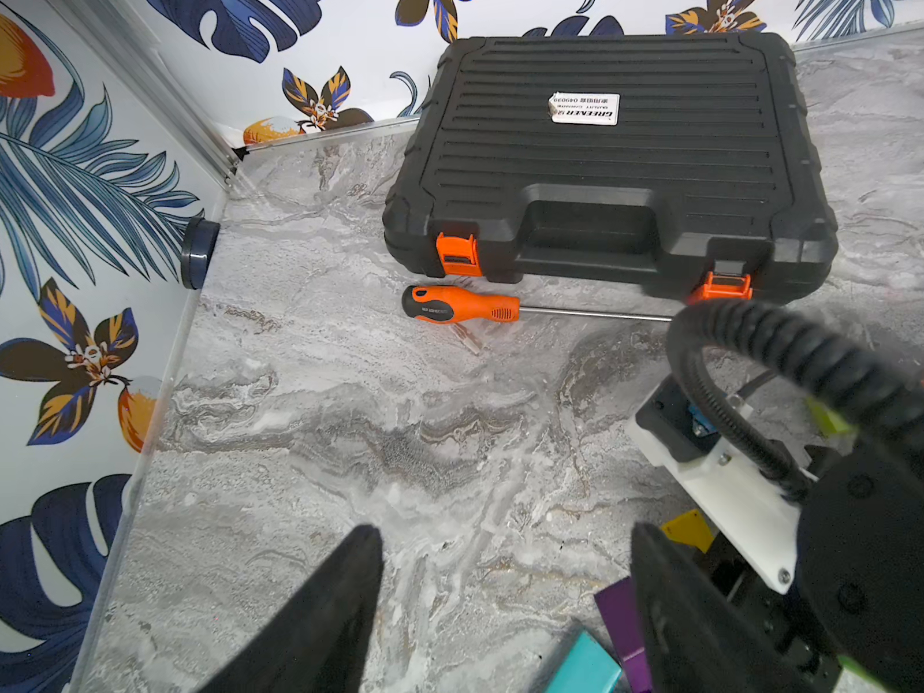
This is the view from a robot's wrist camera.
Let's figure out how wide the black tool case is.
35.7 cm or so.
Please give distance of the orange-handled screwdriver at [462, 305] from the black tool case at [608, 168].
17.0 cm
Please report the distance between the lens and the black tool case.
Roughly 33.5 cm from the viewpoint.
